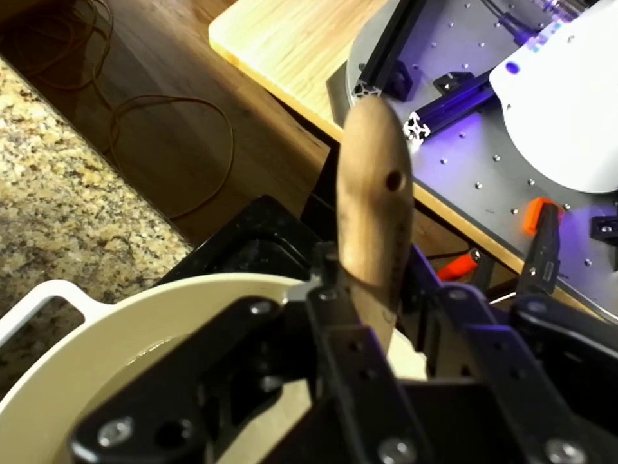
Operator: Estimate the distance that separates the spot at <604, 178> and the spot at <196, 377>.
Options: 77.2 centimetres | 44.6 centimetres
Robot: 44.6 centimetres
Operator: Please estimate how far the spot at <582, 244> lies from the spot at <259, 239>.
Options: 30.4 centimetres | 44.3 centimetres
Robot: 30.4 centimetres
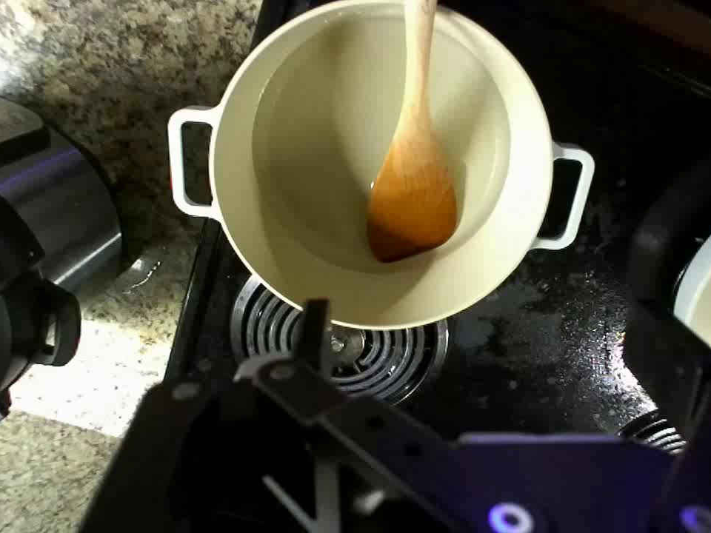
Operator: Estimate the distance that separates the spot at <535, 297> and the spot at <341, 29>.
Options: 21.8 centimetres | 32.2 centimetres
Robot: 32.2 centimetres
Operator: Please estimate how far the spot at <366, 166> lies from the spot at <67, 217>.
Options: 14.3 centimetres | 26.7 centimetres
Robot: 26.7 centimetres
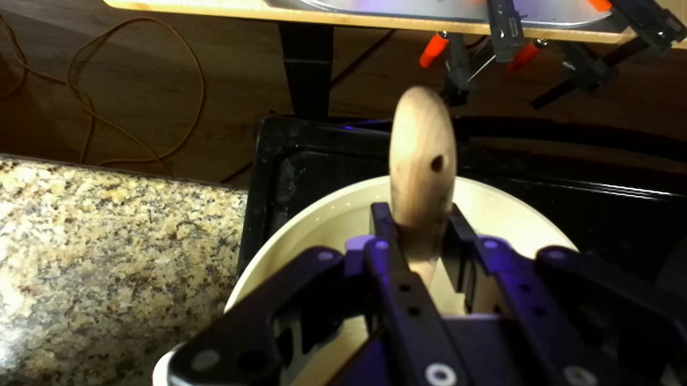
Operator: Estimate the distance that separates the spot at <376, 65> and the spot at <479, 360>.
Options: 81.6 centimetres | 50.3 centimetres | 132.1 centimetres | 214.0 centimetres
Robot: 132.1 centimetres
Operator: Please estimate how far the spot at <408, 120> lies from the spot at <212, 160>.
Options: 119.4 centimetres | 68.5 centimetres
Robot: 119.4 centimetres
